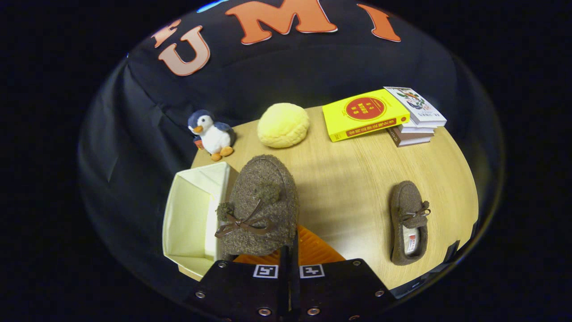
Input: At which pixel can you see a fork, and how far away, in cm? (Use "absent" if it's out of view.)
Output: absent
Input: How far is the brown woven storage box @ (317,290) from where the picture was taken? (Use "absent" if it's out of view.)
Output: absent
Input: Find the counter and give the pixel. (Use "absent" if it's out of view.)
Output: (357,179)
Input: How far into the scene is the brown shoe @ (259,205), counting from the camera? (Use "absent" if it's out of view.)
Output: 12.2 cm
